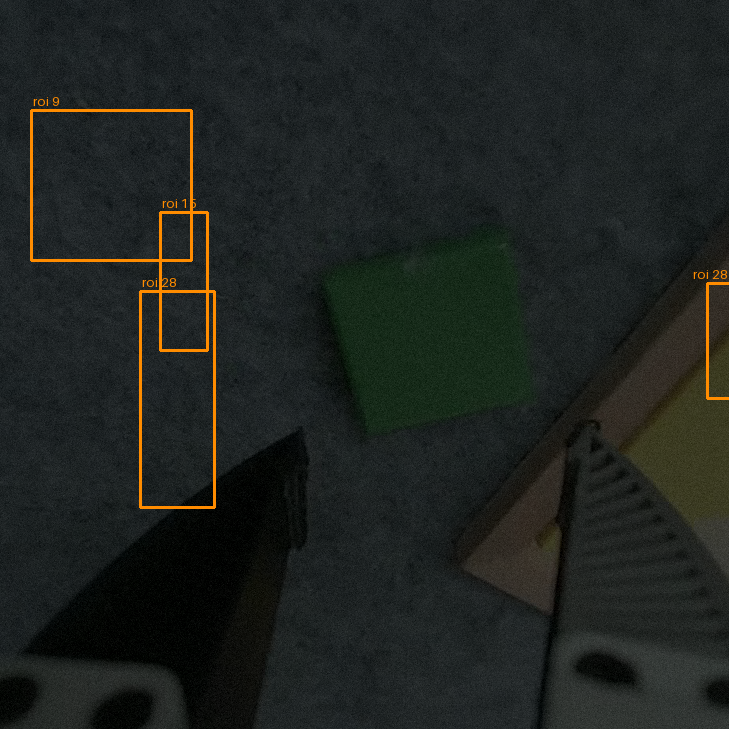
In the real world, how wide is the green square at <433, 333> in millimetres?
36

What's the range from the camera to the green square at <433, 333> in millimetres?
140

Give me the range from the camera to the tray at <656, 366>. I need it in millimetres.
143

